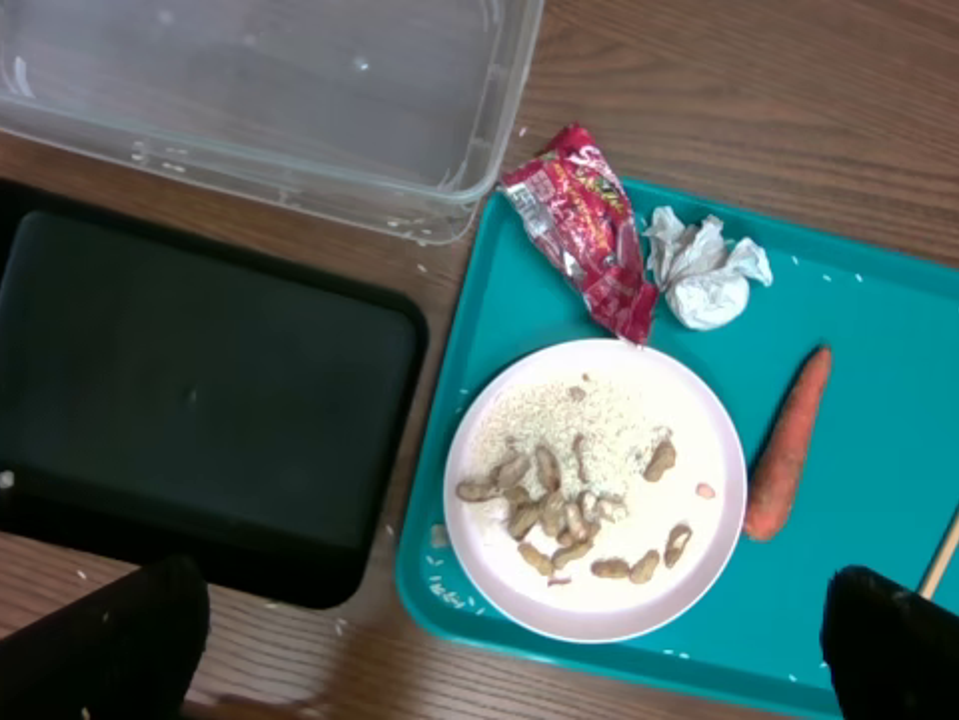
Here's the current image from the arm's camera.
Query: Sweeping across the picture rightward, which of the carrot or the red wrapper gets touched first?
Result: the red wrapper
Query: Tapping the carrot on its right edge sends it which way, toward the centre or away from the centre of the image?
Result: toward the centre
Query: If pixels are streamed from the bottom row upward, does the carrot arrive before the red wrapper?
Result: yes
